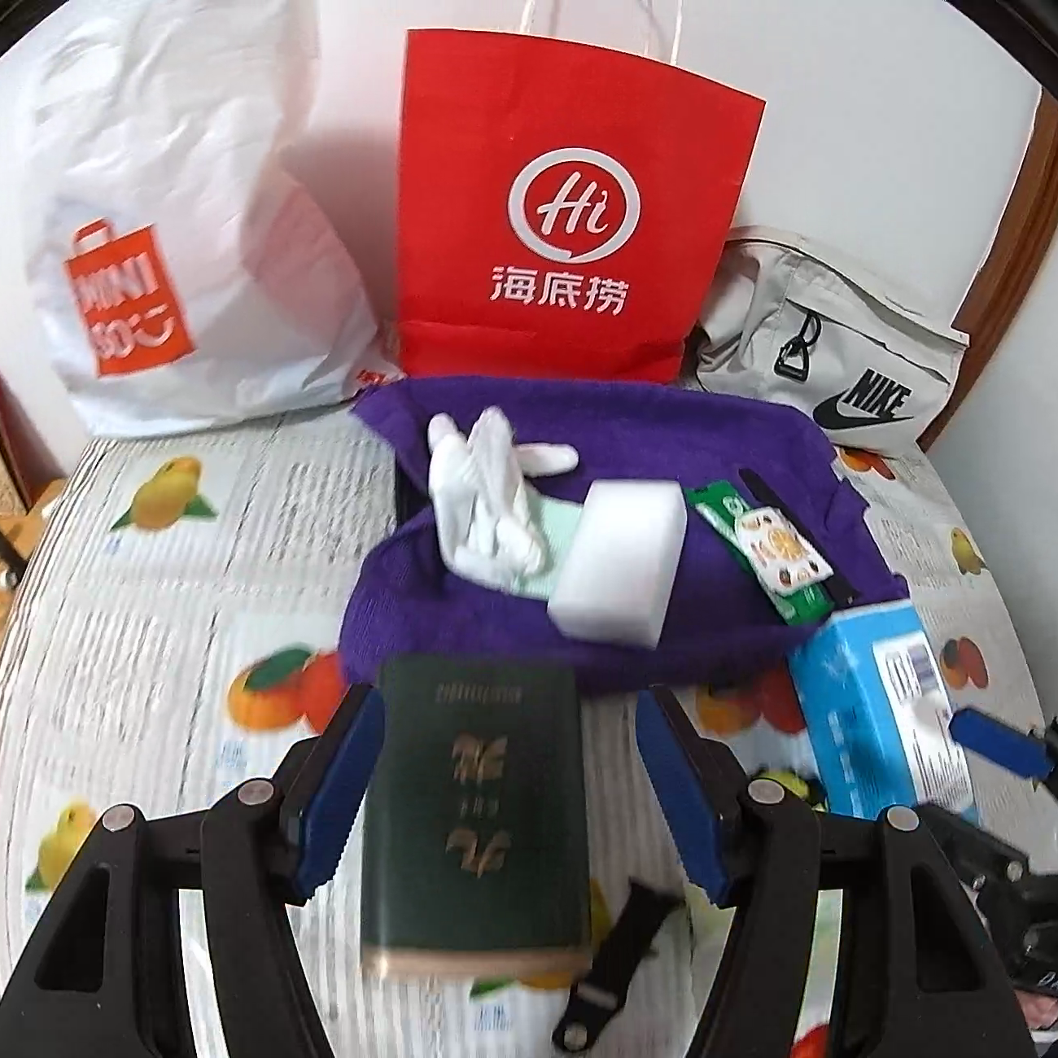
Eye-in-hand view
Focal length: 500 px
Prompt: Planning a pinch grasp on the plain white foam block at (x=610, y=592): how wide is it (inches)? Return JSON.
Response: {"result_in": 2.1}

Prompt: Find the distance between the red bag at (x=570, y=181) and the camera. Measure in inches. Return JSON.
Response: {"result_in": 9.5}

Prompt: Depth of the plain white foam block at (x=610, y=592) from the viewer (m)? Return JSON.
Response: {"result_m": 0.223}

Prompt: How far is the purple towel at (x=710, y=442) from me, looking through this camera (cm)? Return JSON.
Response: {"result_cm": 36.8}

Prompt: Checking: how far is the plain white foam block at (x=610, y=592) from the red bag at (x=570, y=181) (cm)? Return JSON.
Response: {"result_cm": 25.2}

